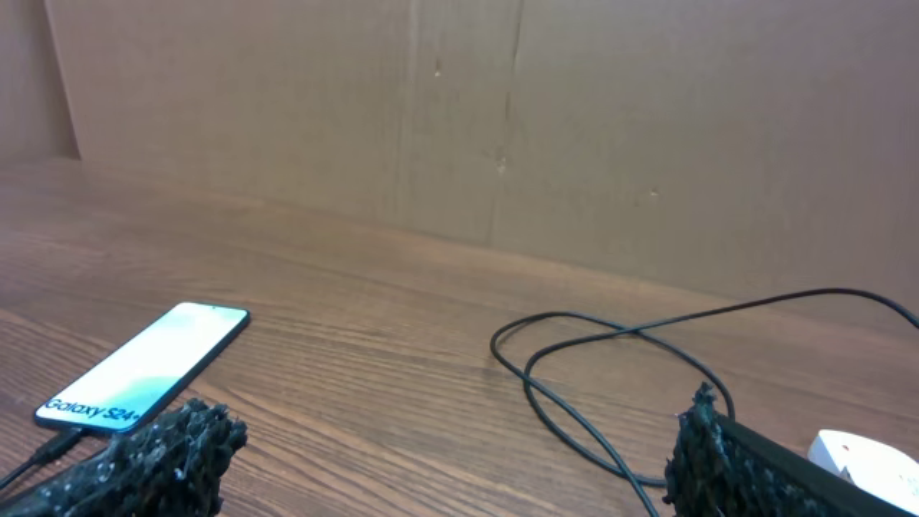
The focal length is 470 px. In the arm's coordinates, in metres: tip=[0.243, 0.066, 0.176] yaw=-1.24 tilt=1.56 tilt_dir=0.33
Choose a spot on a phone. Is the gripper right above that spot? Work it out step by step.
Phone: pixel (117, 397)
Where the gripper would land: below the picture
Gap right in the picture ~ -0.231 m
Gap up in the picture ~ 0.187 m
Picture right, in the arm's axes = (cos(yaw), sin(yaw)) = (cos(-1.24), sin(-1.24)) = (0.325, -0.946)
Picture up, in the arm's axes = (-sin(yaw), cos(yaw)) = (0.946, 0.325)
Move = gap right * picture right + gap up * picture up = -0.231 * (0.325, -0.946) + 0.187 * (0.946, 0.325) = (0.102, 0.279) m
Goal = tip + move = (0.243, 0.066) + (0.102, 0.279) = (0.345, 0.345) m
Distance to move = sqrt(0.102**2 + 0.279**2) = 0.297 m
Lined up (within 0.02 m)? 0.297 >= 0.02, so no
